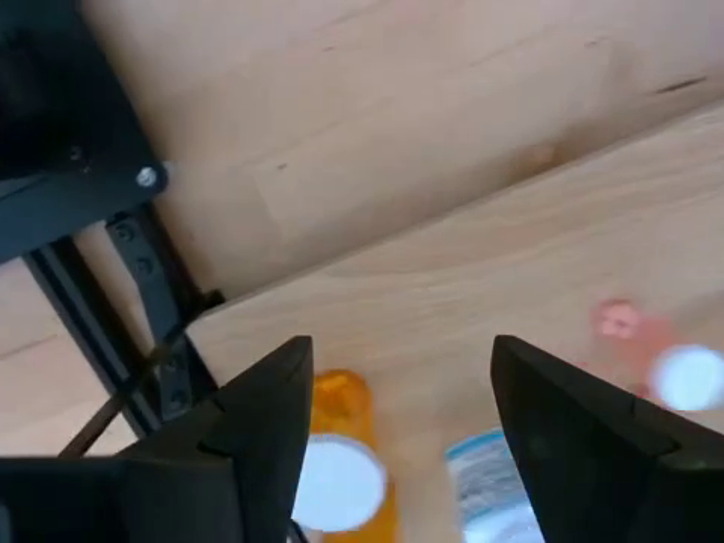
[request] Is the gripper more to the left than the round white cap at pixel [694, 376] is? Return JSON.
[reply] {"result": true}
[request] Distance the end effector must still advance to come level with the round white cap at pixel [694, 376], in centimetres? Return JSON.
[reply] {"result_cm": 6.4}
